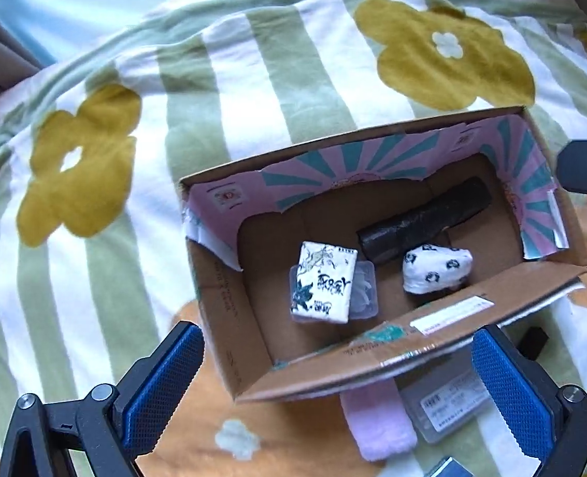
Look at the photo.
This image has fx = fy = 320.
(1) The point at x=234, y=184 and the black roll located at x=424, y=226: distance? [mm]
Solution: 181 millimeters
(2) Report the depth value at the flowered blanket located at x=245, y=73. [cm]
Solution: 39.3 centimeters
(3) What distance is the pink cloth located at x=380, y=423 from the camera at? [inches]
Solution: 9.1 inches
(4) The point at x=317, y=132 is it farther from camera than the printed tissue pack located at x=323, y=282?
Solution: Yes
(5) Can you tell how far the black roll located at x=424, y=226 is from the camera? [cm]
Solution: 29.0 centimeters
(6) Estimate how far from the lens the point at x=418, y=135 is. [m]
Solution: 0.241 meters
